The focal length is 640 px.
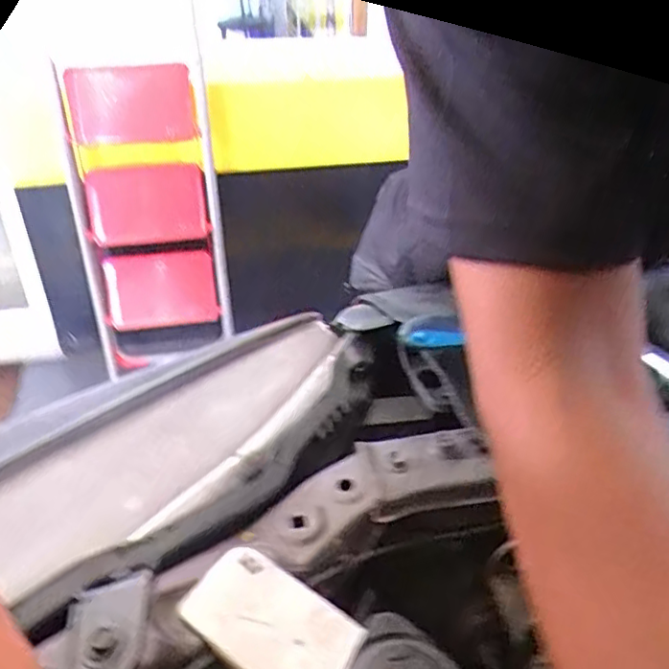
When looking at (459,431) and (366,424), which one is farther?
(366,424)

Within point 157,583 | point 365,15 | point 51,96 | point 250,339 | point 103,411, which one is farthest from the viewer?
point 365,15

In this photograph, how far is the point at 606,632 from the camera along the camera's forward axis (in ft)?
0.67

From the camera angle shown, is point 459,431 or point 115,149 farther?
point 115,149

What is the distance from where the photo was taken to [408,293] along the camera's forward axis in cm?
56.4

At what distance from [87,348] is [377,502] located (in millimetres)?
1932

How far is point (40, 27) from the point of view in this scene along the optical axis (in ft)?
5.13

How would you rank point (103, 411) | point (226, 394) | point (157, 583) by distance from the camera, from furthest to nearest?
1. point (226, 394)
2. point (103, 411)
3. point (157, 583)

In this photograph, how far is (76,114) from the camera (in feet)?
5.46

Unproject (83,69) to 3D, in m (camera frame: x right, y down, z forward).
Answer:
(-0.646, -0.683, 1.647)

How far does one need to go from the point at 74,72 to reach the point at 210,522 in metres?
1.61

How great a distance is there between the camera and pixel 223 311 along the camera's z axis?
193.2cm

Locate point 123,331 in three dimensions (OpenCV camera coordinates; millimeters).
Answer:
(-626, -10, 1892)

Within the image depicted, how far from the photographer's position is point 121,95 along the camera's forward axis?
166.5 cm

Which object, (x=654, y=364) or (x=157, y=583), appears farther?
(x=654, y=364)

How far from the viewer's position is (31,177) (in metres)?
1.79

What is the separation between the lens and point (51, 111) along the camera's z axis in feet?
5.40

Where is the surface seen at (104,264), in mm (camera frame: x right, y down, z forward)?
(-661, -203, 1837)

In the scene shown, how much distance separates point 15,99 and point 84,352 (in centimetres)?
81.4

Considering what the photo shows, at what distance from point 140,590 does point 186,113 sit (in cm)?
157.3

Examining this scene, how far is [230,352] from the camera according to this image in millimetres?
502

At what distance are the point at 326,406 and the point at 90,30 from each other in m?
1.53
